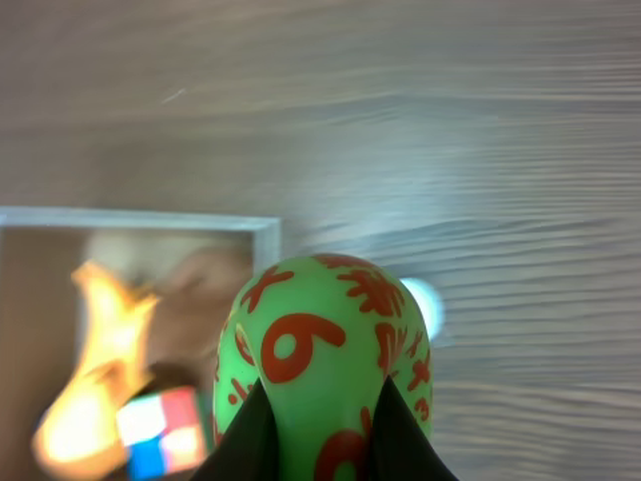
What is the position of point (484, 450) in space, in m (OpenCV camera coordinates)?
(0.119, 0.153, 0.314)

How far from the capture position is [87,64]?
379mm

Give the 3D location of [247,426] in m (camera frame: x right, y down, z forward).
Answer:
(-0.011, 0.029, 0.068)

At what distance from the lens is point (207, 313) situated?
242 millimetres

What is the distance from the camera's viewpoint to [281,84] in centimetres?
35.4

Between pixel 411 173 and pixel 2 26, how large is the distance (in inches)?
15.53

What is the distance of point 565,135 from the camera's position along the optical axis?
0.32 m

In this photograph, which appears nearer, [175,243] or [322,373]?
[322,373]

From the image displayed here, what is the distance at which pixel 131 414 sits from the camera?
0.971 ft

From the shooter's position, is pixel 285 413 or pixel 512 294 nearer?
pixel 285 413

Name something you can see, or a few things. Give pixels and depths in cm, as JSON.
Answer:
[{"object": "green numbered ball", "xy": [321, 336], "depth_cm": 7.7}]

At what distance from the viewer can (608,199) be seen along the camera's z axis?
1.032 ft

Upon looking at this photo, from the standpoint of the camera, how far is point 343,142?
34.4cm

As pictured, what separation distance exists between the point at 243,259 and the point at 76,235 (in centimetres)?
17.4

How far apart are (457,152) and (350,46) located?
0.401 ft

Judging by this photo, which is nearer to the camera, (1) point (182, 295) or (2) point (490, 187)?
(1) point (182, 295)

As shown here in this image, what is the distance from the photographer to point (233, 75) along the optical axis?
360 mm

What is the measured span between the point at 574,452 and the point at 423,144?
0.816 ft
